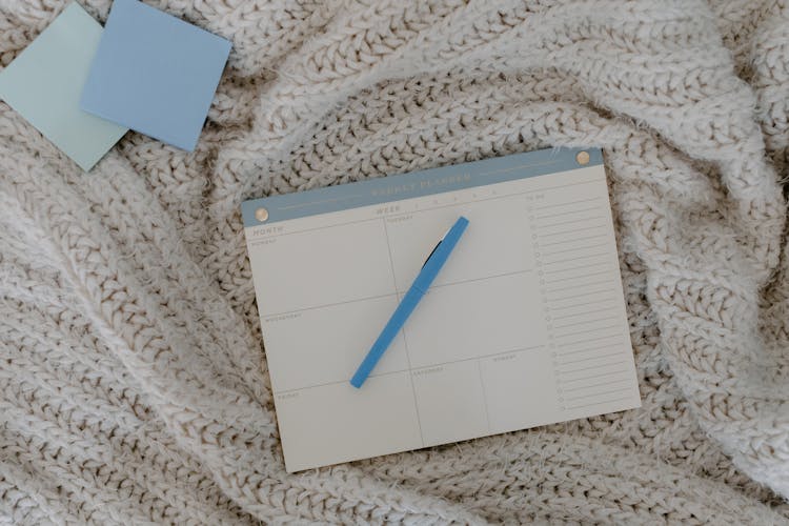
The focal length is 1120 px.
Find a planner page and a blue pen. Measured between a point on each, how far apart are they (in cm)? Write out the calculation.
Planner page: pixel (469, 319), depth ≈ 76.9 cm
Blue pen: pixel (411, 300), depth ≈ 75.8 cm
Difference across the image ≈ 4.2 cm
Depth difference = 76.9 - 75.8 = 1.1 cm
Distance = sqrt(difference across the image^2 + depth difference^2) = sqrt(4.2^2 + 1.1^2) = 4.3 cm
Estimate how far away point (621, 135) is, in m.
0.764
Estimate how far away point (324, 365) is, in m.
0.766
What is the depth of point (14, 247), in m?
0.762
